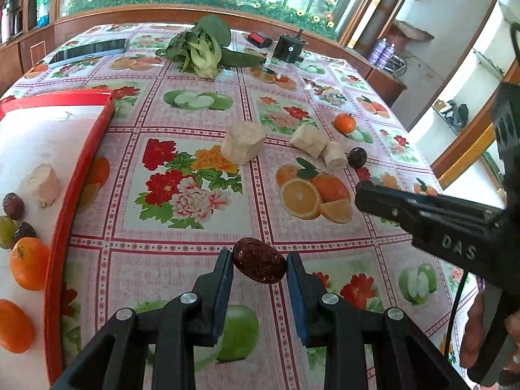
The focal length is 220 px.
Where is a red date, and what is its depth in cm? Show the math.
Pixel: (258, 261)
Endpoints: (233, 245), (283, 276)
Apparent size = √((283 - 233)² + (276 - 245)²) = 59 px
Actual size ≈ 3.2 cm
Depth = focal length · actual size / apparent size = 220 · 3.2 / 59 = 11.9 cm
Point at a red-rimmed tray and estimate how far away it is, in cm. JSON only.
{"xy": [82, 157], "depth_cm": 12.3}
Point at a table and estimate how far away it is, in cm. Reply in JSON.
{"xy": [190, 108], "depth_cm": 23.0}
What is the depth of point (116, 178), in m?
0.155
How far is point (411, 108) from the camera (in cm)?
117.4
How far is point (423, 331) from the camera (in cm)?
15.5
